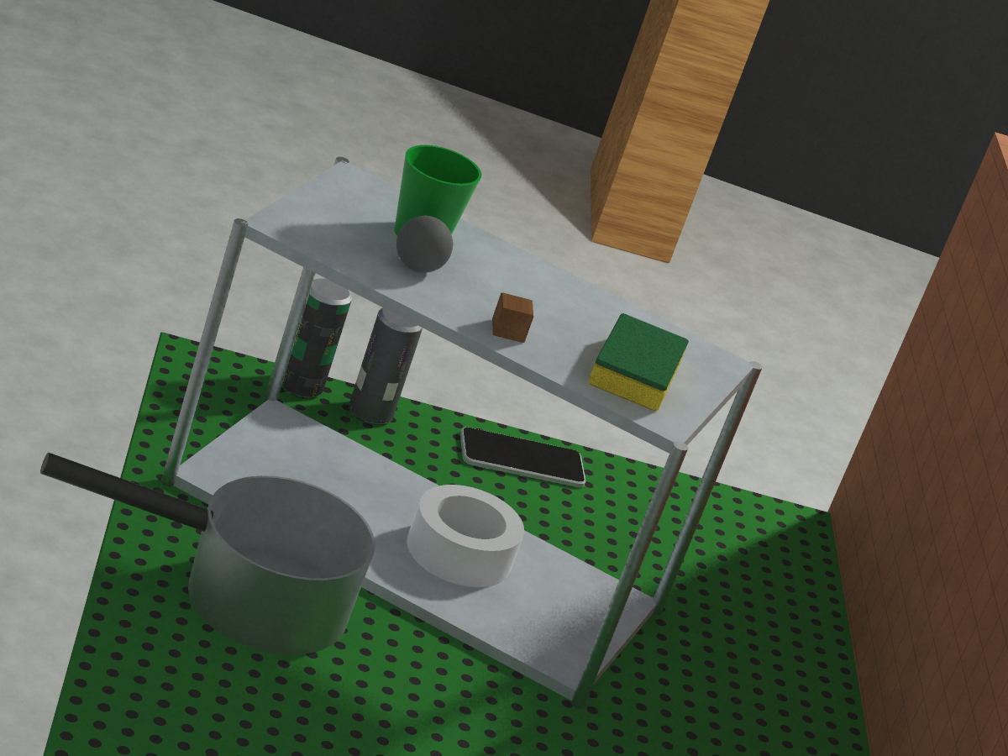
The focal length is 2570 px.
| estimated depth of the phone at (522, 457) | 10 ft. |
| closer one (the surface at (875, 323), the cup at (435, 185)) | The cup at (435, 185). |
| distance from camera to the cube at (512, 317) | 8 ft. |
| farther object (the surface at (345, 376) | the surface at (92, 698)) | The surface at (345, 376). |
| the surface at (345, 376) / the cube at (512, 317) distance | 7 ft. |
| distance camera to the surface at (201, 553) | 8 ft. |
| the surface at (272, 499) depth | 9 ft. |
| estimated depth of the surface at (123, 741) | 8 ft. |
